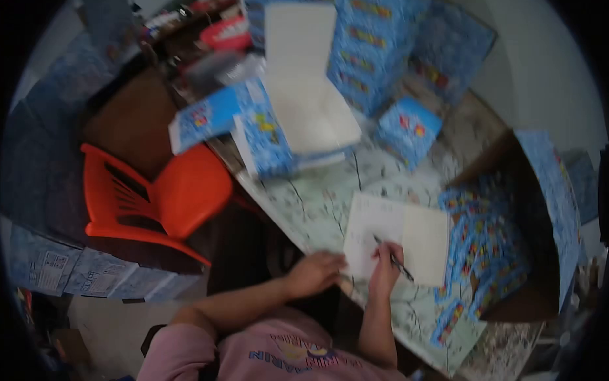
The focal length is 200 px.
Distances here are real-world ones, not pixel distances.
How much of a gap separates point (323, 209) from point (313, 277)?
178 mm

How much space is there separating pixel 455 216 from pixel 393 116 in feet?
1.14

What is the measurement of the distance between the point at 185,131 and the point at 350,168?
0.50 m

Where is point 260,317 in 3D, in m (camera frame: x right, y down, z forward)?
(-0.085, 0.238, 0.320)

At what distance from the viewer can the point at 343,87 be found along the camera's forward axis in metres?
0.58

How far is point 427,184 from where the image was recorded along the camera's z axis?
518 millimetres

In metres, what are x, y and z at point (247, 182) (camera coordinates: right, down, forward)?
(-0.147, -0.022, 0.508)

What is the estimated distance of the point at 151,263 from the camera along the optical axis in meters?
0.59

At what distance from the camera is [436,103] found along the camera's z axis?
2.132ft

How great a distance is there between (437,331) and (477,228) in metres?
0.32

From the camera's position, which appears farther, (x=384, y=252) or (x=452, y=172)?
(x=452, y=172)

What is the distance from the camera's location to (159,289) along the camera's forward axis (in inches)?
27.92

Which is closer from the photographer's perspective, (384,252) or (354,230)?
(384,252)

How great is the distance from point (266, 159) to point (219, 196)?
1.049ft

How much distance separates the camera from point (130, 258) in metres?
0.52

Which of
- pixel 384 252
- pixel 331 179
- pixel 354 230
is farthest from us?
pixel 331 179

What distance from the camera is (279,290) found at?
35.1 centimetres

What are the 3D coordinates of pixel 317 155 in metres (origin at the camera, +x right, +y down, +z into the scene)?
(0.027, -0.071, 0.414)

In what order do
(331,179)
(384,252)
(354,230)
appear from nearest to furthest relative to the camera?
(384,252)
(354,230)
(331,179)

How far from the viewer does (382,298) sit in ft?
1.11

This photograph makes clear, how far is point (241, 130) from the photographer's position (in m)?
0.50

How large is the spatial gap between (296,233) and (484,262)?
57.4 centimetres

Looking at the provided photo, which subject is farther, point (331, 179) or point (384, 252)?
point (331, 179)
